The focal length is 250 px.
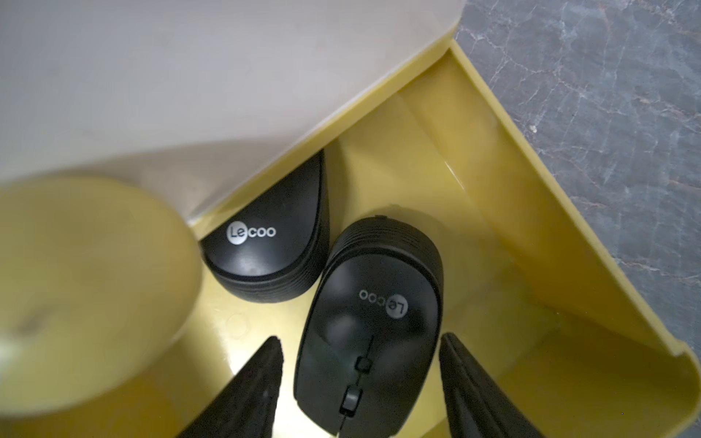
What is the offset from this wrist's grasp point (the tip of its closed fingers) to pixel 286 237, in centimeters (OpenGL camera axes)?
(-3.0, 4.1, -0.9)

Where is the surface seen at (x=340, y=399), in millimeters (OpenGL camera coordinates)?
(-6, -68, -96)

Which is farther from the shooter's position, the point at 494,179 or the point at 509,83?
the point at 509,83

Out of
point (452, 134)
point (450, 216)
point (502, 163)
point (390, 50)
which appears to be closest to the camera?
point (390, 50)

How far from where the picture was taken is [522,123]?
0.142 metres

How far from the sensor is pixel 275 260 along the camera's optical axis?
10.3 centimetres

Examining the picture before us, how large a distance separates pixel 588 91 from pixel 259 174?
0.187 meters

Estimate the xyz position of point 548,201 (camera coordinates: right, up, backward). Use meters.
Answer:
(0.063, 0.003, -0.080)

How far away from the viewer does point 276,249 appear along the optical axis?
10.4 centimetres

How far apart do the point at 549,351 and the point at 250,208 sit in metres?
0.155

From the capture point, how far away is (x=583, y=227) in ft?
0.246

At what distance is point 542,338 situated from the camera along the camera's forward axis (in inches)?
5.03

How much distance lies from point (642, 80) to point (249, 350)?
10.35 inches

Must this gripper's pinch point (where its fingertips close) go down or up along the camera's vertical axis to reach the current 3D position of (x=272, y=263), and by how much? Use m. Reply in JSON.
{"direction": "up", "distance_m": 0.031}

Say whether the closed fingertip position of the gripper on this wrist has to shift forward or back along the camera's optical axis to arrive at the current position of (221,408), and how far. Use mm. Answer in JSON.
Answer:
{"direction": "back", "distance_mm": 31}

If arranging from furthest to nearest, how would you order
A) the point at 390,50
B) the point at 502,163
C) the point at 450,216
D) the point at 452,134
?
the point at 450,216 → the point at 452,134 → the point at 502,163 → the point at 390,50

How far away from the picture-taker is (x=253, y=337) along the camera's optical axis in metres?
0.132

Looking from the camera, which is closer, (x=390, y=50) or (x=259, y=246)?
(x=390, y=50)

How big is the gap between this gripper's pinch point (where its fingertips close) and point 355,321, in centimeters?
1.2

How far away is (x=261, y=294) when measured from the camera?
0.357 ft

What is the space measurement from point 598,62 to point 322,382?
0.713 feet

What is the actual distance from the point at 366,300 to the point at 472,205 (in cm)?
8.1

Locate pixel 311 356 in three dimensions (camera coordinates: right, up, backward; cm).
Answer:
(-1.7, -5.3, -9.8)

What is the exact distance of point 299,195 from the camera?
106 millimetres

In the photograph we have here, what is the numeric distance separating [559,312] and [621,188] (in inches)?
2.99

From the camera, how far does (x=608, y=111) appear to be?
141 mm

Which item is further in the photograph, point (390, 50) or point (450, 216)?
point (450, 216)
